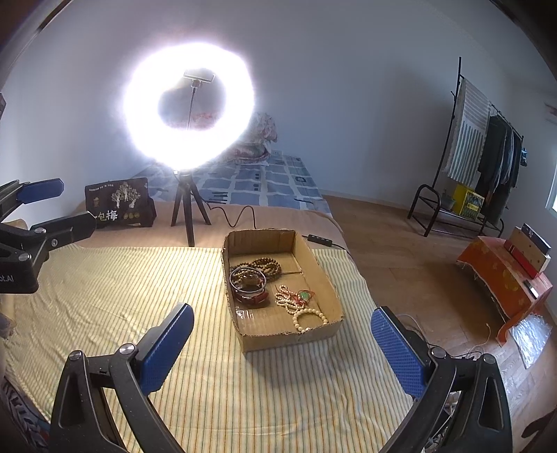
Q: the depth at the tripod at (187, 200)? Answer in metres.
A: About 0.489 m from the camera.
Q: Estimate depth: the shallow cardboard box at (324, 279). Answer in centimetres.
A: 39.2 cm from the camera.
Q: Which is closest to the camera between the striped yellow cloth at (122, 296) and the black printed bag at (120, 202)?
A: The striped yellow cloth, I think.
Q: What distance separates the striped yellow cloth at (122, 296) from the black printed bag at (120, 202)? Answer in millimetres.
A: I get 308 mm.
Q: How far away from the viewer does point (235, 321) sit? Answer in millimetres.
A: Depth: 306 mm.
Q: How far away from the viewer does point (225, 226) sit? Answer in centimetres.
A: Roughly 61.1 cm.
